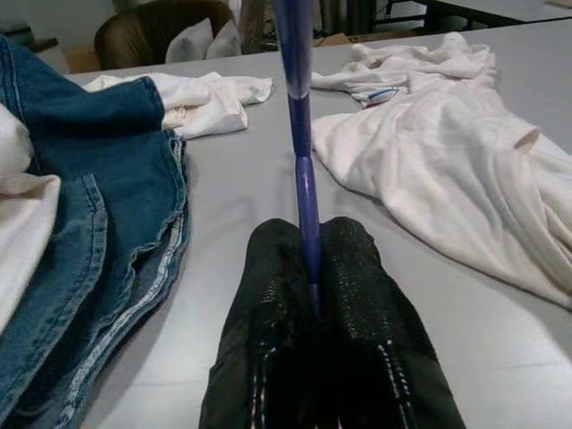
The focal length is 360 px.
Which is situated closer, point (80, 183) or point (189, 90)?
point (80, 183)

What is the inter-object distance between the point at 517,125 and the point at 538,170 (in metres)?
0.049

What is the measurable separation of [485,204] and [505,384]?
4.13 inches

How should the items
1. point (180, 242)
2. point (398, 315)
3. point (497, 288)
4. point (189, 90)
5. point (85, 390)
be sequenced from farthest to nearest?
point (189, 90), point (180, 242), point (497, 288), point (85, 390), point (398, 315)

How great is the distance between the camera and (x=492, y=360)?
0.156 metres

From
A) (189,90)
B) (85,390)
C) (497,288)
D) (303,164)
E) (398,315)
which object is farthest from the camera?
(189,90)

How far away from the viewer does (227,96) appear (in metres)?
0.445

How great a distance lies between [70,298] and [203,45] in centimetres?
134.5

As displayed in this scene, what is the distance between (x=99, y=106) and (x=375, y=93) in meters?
0.288

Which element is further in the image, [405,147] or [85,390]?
[405,147]

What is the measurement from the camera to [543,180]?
20.3 centimetres

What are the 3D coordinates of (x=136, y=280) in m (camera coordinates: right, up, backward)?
(-0.086, -0.037, -0.210)

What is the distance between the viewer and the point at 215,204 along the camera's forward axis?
280mm

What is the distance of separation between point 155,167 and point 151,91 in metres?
0.097

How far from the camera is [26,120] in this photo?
293 millimetres

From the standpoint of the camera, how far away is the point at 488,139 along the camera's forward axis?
8.95 inches

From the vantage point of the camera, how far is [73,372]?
0.165 metres

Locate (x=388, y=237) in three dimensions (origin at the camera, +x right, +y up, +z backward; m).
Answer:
(0.065, -0.013, -0.228)

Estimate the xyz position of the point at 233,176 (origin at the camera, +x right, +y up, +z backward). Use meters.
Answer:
(-0.045, 0.034, -0.313)

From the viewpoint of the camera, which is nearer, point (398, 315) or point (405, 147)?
point (398, 315)

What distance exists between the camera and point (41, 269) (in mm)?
206

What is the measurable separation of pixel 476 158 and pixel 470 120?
0.043m

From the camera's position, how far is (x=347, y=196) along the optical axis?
271 mm
